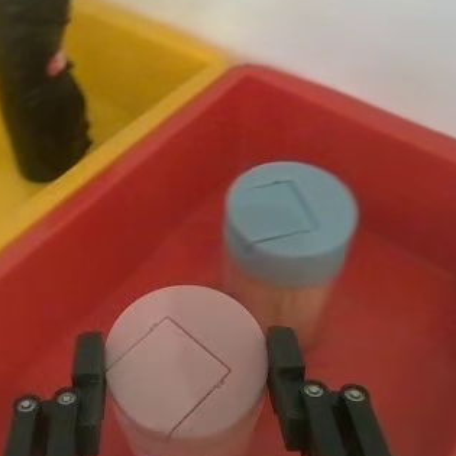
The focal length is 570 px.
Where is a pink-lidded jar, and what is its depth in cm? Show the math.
Position in the image: (184, 366)
Opposite edges: (107, 377), (267, 377)
Apparent span = 267 - 107 = 160 px
Real span ≈ 4.4 cm
Depth = focal length · real span / apparent span = 570 · 4.4 / 160 = 15.7 cm
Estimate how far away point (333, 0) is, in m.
0.298
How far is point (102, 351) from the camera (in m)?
0.162
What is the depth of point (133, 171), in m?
0.288
